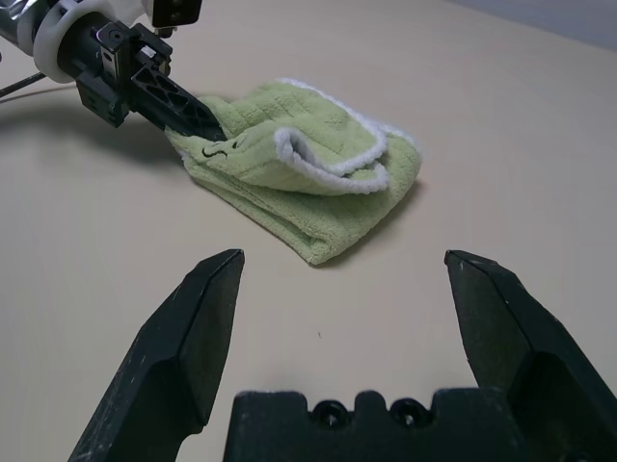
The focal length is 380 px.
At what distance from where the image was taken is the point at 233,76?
1.299 feet

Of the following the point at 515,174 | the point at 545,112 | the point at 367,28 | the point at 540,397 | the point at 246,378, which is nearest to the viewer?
the point at 540,397

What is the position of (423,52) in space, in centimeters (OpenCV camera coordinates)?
(17.2, -27.6, 56.3)

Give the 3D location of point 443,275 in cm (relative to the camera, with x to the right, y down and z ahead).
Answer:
(8.0, 2.3, 22.4)

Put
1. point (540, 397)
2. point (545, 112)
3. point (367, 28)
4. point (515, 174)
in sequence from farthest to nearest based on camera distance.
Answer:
point (367, 28) → point (545, 112) → point (515, 174) → point (540, 397)

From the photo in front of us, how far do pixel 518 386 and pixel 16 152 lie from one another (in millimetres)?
317

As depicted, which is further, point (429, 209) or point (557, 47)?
point (557, 47)

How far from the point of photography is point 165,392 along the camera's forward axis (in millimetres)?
77

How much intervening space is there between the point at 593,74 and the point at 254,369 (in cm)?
72.3

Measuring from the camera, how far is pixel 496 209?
28.2 centimetres

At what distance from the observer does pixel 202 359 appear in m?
0.088

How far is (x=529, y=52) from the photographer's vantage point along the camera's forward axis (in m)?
0.656

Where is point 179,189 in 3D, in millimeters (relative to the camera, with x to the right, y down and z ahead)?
(-85, -32, 253)

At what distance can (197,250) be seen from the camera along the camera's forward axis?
8.41 inches

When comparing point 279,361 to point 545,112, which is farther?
point 545,112

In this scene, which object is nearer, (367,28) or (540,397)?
(540,397)

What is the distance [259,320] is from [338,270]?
0.056 meters

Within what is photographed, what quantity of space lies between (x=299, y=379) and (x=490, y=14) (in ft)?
3.280

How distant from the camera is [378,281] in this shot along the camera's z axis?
21.3cm

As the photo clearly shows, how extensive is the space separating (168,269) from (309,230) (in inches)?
3.25

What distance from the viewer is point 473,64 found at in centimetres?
55.6

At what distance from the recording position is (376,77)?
453 millimetres

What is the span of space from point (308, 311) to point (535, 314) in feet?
0.395
